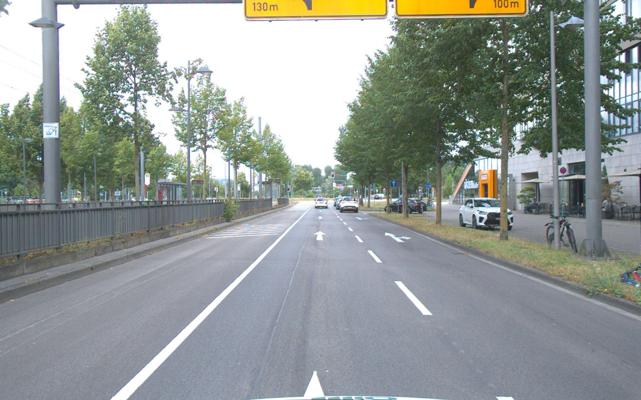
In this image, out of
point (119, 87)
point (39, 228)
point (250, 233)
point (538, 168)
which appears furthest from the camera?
point (538, 168)

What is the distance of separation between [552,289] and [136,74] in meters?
14.2

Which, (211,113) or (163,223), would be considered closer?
(163,223)

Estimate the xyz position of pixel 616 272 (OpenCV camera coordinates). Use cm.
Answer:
(537, 133, 994)

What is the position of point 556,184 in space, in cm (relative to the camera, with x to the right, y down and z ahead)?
(639, -33, 1491)

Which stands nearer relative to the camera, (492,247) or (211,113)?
(492,247)

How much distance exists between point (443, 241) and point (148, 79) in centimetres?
1144

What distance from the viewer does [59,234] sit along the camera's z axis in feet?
35.6

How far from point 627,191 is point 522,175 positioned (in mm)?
17612

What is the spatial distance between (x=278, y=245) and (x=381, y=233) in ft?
24.3

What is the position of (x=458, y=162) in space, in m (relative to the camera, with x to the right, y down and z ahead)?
(6.61, -1.65, 26.89)

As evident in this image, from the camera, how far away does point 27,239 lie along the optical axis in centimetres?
967

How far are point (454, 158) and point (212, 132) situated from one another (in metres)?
12.4

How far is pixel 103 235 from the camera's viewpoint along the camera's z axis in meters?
13.1

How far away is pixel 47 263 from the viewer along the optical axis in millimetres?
10087

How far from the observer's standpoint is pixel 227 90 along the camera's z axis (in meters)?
27.7

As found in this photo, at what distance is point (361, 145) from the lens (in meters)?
44.8

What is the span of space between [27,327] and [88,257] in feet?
19.4

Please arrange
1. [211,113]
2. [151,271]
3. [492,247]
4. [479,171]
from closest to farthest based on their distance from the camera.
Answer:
[151,271] → [492,247] → [211,113] → [479,171]

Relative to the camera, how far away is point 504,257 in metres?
13.5

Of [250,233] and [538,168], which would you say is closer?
[250,233]

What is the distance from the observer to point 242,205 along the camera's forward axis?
36.0 m

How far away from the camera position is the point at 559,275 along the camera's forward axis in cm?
1024
